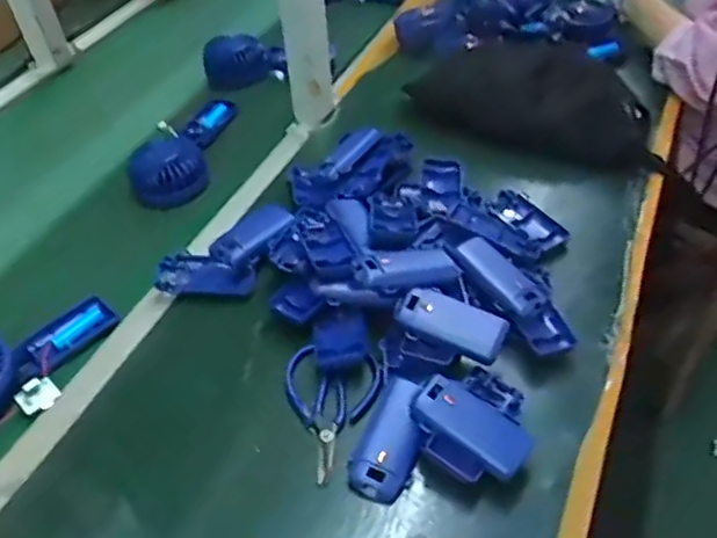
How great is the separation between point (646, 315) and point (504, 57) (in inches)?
25.29

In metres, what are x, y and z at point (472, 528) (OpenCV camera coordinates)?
(0.085, 0.192, 0.510)

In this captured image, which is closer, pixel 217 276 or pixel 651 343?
pixel 217 276

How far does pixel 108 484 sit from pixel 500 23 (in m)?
0.739

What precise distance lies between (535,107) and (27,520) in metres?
0.744

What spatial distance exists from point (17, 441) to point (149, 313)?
153mm

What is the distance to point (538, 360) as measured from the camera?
59.6 centimetres

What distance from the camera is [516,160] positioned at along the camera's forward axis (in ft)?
2.810

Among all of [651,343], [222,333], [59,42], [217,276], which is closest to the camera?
[217,276]

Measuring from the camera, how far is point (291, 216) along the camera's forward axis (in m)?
0.696

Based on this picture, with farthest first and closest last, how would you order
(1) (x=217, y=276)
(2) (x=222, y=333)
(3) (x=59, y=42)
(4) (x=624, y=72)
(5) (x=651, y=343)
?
(5) (x=651, y=343), (3) (x=59, y=42), (4) (x=624, y=72), (2) (x=222, y=333), (1) (x=217, y=276)

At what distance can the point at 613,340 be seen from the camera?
62.3cm

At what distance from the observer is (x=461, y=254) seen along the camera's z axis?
63.2 centimetres

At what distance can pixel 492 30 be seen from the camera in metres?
0.932

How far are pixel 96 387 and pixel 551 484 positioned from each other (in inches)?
15.38

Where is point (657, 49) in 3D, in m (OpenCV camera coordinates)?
(0.396, -0.291, 0.913)

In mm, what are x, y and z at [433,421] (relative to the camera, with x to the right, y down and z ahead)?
(57, 116, 523)

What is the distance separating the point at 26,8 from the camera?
0.924 m

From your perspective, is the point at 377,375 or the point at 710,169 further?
the point at 710,169

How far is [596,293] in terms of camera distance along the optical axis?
2.155 ft

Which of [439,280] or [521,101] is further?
[521,101]

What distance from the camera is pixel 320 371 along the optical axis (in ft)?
1.935

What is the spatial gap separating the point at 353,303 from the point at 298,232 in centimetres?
9.8
